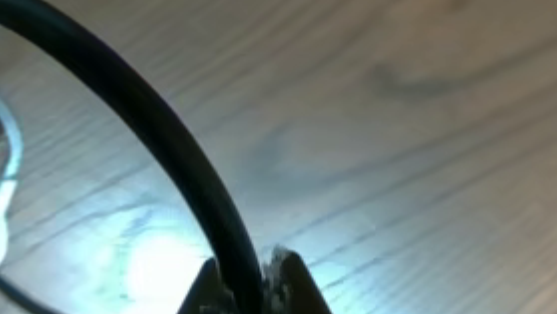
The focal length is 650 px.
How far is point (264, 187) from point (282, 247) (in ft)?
0.111

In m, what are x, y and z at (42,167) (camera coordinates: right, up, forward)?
(-0.111, -0.005, 0.302)

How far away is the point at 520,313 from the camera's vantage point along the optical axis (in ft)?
1.246

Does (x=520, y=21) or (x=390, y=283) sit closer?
(x=520, y=21)

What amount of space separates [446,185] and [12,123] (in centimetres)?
21.9

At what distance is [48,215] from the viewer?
0.309 metres

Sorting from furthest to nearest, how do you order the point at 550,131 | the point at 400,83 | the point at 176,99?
the point at 550,131
the point at 400,83
the point at 176,99

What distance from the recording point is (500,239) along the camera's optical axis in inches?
14.28

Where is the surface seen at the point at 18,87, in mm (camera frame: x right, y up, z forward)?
(-119, 32, 288)

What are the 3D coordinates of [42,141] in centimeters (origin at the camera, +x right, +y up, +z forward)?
(-11.0, 0.8, 29.8)

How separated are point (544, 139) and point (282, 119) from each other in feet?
0.466

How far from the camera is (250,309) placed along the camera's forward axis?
3.30 inches

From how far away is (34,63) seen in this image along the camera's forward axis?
28.7 cm

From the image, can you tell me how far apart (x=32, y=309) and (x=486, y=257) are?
0.238 metres

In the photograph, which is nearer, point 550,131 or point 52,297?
point 52,297

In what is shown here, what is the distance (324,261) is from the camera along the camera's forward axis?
34.6 cm

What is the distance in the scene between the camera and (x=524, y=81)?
0.338 metres

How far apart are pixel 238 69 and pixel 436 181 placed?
120mm

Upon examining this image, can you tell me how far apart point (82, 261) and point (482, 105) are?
215mm

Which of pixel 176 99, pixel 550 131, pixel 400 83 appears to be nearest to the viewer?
pixel 176 99

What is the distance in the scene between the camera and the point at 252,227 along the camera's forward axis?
0.332m

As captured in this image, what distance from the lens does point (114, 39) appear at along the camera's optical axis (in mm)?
291

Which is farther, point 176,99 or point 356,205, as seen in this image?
point 356,205
